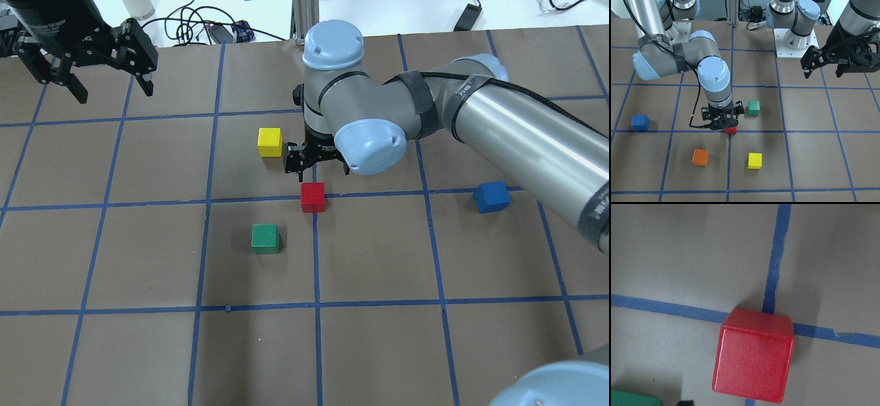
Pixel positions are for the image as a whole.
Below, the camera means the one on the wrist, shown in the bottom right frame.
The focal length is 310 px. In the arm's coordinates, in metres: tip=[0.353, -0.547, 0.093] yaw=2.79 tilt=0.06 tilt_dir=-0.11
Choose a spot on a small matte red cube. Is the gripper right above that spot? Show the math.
Small matte red cube: pixel (754, 354)
Where the gripper would land: (785, 373)
Error right in the picture: about -0.021 m
Error up in the picture: about 0.014 m
Picture right, in the arm's axes = (cos(yaw), sin(yaw)) = (cos(2.79), sin(2.79)) = (-0.939, 0.344)
Picture up, in the arm's axes = (-sin(yaw), cos(yaw)) = (-0.344, -0.939)
Move = error right * picture right + error up * picture up = -0.021 * (-0.939, 0.344) + 0.014 * (-0.344, -0.939) = (0.015, -0.020) m
Goal = tip + move = (0.353, -0.547) + (0.015, -0.020) = (0.368, -0.567) m
Distance to move = sqrt(0.015^2 + (-0.020)^2) = 0.025 m
Lined up (within 0.02 m)? 0.025 >= 0.02, so no
